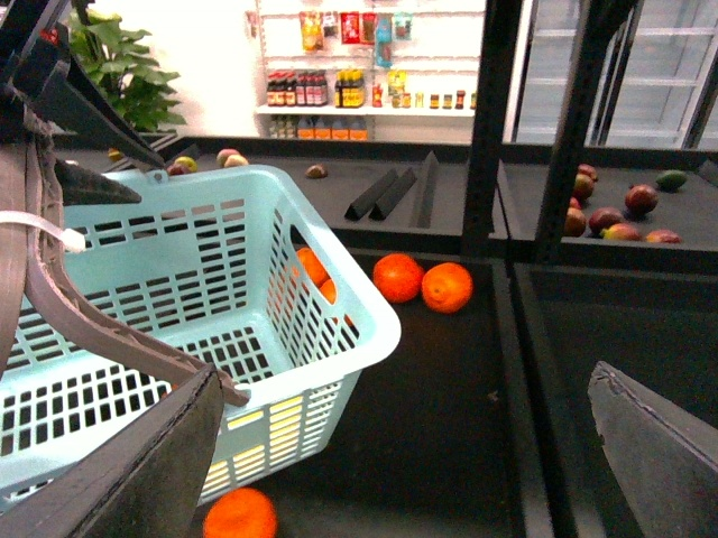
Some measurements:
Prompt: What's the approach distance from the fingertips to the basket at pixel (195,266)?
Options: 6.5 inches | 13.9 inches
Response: 13.9 inches

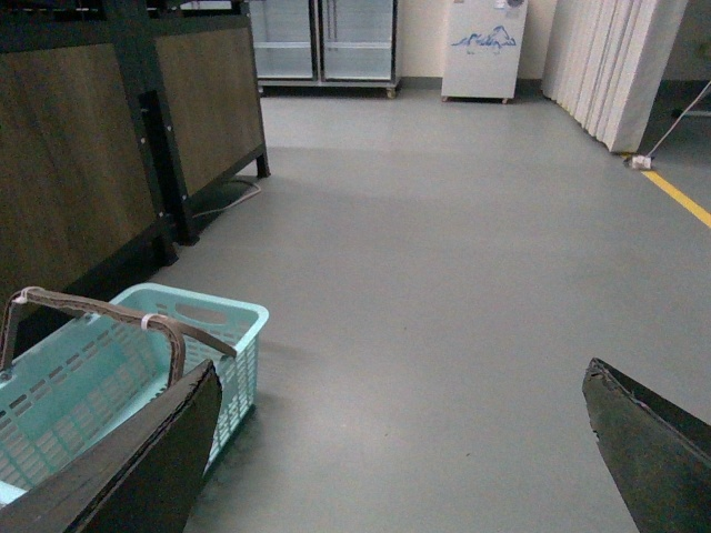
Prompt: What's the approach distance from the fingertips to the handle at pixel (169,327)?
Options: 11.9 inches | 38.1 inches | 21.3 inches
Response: 11.9 inches

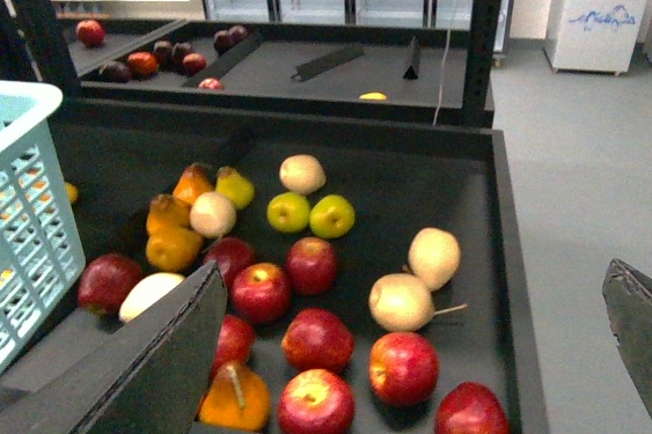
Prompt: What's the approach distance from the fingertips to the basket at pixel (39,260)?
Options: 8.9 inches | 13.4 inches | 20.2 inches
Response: 8.9 inches

